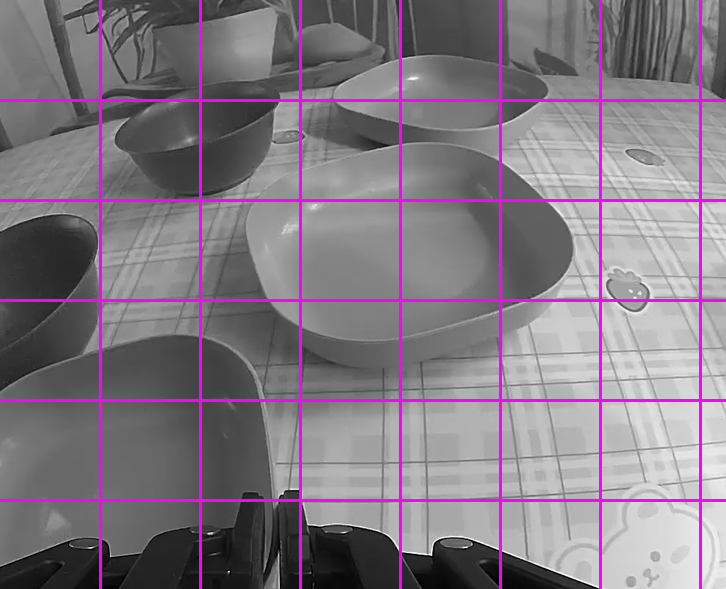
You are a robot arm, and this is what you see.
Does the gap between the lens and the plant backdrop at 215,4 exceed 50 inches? Nope
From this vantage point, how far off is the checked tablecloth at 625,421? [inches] 8.3 inches
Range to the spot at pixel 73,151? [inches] 19.1 inches
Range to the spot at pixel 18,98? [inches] 23.7 inches
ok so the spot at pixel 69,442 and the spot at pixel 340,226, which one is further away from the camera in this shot The spot at pixel 340,226
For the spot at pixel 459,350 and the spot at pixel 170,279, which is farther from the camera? The spot at pixel 170,279
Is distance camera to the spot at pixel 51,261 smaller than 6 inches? Nope
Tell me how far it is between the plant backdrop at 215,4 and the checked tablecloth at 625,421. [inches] 23.0 inches
